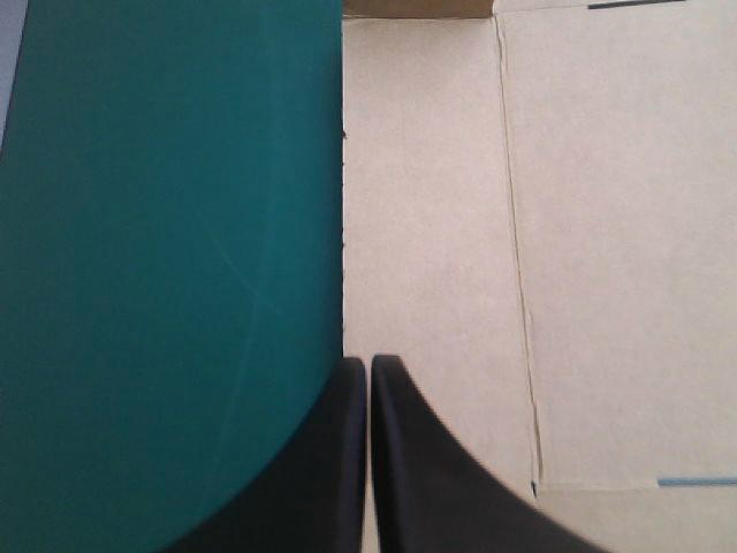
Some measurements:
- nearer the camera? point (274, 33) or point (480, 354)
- point (480, 354)
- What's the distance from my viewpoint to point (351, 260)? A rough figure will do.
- approximately 33 cm
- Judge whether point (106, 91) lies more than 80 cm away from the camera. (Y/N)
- N
